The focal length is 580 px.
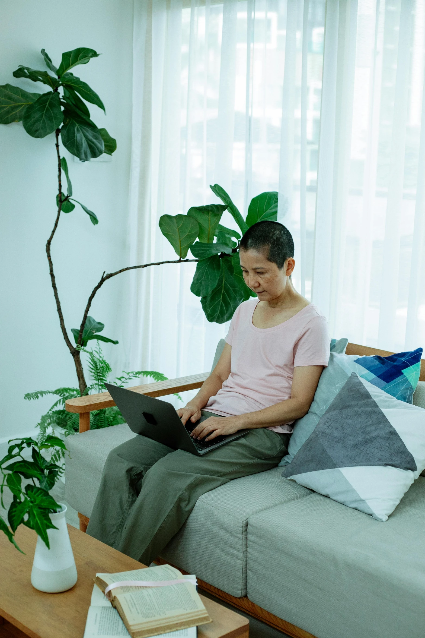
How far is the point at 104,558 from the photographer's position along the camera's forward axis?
138cm

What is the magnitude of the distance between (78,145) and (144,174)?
0.70 metres

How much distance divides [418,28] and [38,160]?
6.41 ft

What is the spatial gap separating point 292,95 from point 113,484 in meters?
1.87

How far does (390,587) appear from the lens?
129cm

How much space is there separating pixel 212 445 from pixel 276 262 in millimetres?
647

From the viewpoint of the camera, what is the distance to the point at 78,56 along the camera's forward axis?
2.69 meters

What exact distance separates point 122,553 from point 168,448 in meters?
0.50

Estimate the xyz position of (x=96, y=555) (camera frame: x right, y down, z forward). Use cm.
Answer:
(-28, 57, 139)

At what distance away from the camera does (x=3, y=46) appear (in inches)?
114

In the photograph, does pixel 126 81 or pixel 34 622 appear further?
pixel 126 81

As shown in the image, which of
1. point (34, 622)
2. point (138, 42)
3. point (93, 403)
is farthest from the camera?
point (138, 42)

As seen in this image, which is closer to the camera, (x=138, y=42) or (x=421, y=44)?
(x=421, y=44)

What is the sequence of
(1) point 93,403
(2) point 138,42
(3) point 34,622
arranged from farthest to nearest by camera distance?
(2) point 138,42
(1) point 93,403
(3) point 34,622

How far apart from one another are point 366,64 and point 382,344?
46.3 inches

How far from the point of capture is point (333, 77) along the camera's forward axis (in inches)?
98.7

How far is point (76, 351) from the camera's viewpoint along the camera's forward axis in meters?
2.89

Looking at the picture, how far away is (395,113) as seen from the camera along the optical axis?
7.61ft

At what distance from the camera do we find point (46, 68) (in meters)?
3.08

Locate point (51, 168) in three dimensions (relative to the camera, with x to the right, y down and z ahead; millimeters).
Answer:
(-885, -825, 3172)

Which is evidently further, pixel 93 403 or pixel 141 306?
pixel 141 306

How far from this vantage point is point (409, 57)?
7.49 feet

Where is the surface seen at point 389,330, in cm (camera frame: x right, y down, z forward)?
(74, 5, 242)
